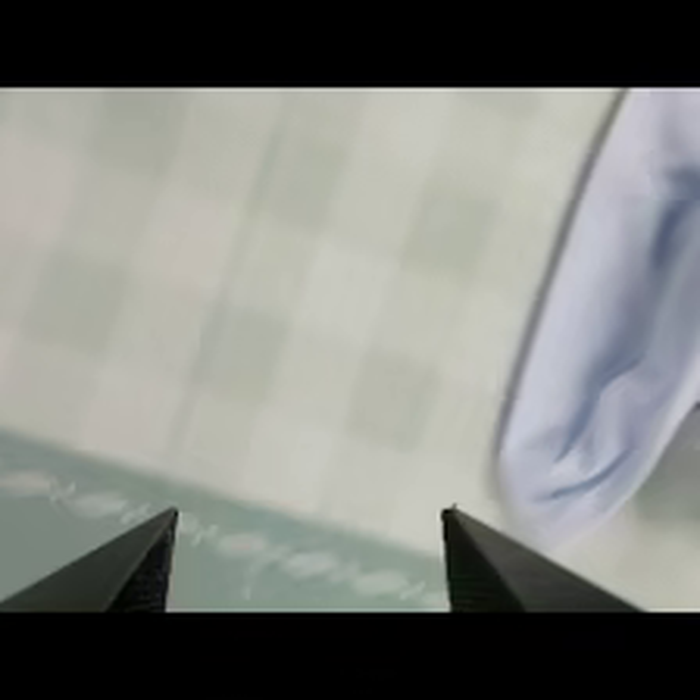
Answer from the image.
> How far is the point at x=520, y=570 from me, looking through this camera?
around 152 millimetres
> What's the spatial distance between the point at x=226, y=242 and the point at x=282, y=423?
around 94 millimetres
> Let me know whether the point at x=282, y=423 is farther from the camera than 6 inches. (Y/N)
Y
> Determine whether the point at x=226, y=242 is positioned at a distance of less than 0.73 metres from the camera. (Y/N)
Y
